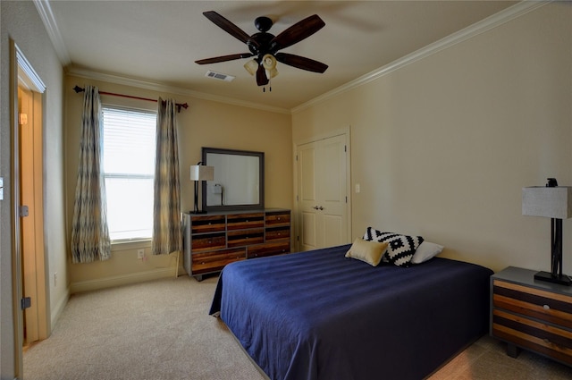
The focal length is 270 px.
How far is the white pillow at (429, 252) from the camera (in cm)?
256.1
